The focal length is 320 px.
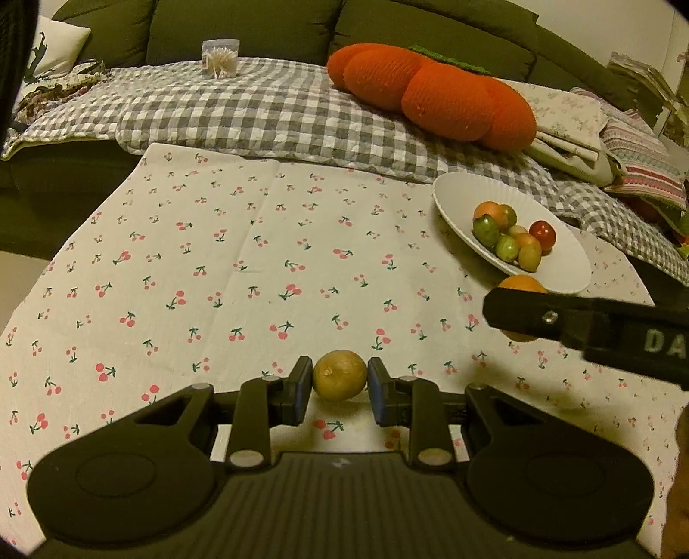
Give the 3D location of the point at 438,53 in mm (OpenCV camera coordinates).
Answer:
(270, -652, 680)

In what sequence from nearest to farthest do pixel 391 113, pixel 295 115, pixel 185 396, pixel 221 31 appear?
pixel 185 396, pixel 295 115, pixel 391 113, pixel 221 31

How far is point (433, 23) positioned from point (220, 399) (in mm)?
998

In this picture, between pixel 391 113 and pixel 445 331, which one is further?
pixel 391 113

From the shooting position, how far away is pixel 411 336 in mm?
234

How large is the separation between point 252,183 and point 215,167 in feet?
0.210

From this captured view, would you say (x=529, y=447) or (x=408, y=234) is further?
(x=408, y=234)

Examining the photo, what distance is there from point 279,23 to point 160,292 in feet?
2.740

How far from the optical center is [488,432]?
0.222ft

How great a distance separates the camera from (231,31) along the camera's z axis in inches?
25.14

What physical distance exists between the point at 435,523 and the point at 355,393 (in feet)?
0.353

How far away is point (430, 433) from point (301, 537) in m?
0.042

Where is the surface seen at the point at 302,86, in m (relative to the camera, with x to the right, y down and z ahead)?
(-0.059, -0.320, 0.433)

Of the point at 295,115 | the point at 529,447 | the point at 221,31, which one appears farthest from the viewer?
the point at 221,31

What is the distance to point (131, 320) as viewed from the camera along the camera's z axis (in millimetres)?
197

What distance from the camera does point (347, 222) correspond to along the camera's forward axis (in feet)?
1.042

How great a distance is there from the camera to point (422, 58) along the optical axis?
380 millimetres

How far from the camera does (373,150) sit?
1.262 feet

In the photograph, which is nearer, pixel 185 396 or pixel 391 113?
pixel 185 396

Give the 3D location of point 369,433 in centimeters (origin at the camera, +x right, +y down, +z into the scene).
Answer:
(1.8, 8.7, 18.0)

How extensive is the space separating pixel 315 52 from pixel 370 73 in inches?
19.94

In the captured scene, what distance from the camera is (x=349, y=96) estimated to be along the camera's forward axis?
0.440m

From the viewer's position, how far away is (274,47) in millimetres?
674
